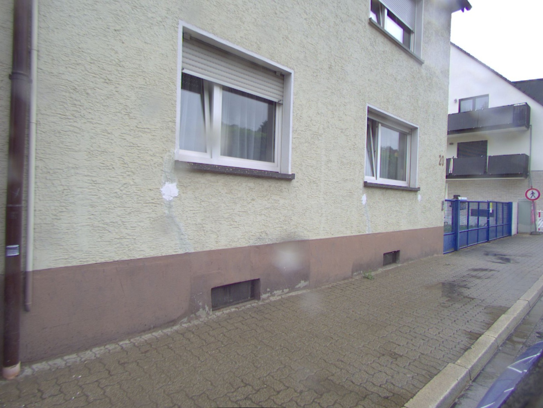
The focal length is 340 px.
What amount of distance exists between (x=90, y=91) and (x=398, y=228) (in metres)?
6.31

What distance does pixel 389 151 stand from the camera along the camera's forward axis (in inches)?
318

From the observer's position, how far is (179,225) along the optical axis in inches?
135

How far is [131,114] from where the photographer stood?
120 inches

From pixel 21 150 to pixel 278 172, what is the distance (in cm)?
289

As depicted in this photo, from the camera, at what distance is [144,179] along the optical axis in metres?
3.18

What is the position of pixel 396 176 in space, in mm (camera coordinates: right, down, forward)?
(3037, -650, 8441)

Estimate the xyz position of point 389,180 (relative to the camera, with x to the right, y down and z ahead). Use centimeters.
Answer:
(252, -49, 743)

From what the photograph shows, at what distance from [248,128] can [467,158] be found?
72.2ft

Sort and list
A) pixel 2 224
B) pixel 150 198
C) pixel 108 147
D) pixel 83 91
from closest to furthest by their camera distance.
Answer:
pixel 2 224 < pixel 83 91 < pixel 108 147 < pixel 150 198

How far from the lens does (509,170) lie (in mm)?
20910

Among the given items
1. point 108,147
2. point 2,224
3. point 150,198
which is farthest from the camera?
point 150,198

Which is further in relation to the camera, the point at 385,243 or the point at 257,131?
the point at 385,243

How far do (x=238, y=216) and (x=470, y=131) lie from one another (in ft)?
77.7

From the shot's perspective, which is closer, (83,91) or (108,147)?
(83,91)

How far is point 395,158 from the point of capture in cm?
838

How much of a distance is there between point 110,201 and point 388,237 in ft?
18.2

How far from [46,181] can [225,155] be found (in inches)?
91.1

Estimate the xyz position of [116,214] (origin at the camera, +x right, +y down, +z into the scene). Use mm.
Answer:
(-1411, 89, 2984)

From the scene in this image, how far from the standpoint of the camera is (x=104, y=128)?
2.88m

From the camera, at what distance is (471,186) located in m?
23.7

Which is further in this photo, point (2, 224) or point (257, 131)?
point (257, 131)

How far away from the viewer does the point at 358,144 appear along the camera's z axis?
238 inches
